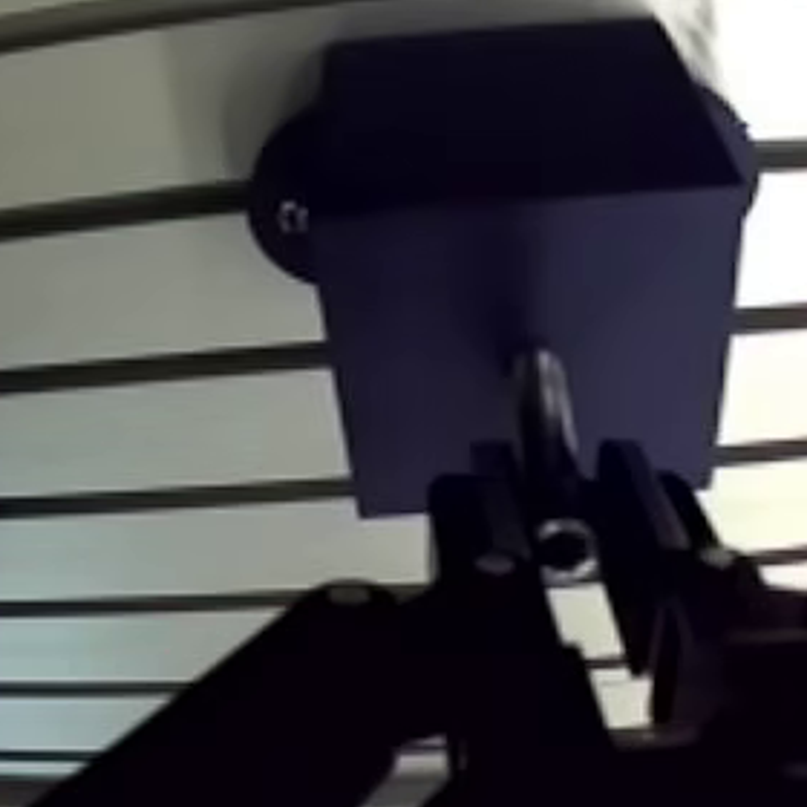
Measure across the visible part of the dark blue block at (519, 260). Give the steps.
True size ≈ 7.6 cm
Opposite edges: (308, 284), (741, 235)
Apparent size = sqrt((741 - 308)^2 + (284 - 235)^2) = 436 px
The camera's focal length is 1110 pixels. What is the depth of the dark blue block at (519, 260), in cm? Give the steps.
Distance from the camera = focal length * true size / apparent size = 1110 * 7.6 / 436 = 19.3 cm
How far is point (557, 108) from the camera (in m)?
0.200
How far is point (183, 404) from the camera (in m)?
0.304
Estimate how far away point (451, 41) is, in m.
0.224
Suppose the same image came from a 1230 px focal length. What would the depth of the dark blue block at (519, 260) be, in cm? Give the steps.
Distance from the camera = focal length * true size / apparent size = 1230 * 7.6 / 436 = 21.4 cm
